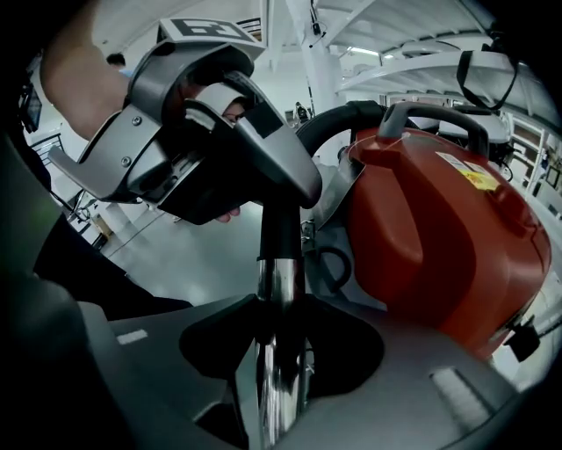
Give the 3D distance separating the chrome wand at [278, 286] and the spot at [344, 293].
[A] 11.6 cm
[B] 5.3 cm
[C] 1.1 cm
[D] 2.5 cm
B
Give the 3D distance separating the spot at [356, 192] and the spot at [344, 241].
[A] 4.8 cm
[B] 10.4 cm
A
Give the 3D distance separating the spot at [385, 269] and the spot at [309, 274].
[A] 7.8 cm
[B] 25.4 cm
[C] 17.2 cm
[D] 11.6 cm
A
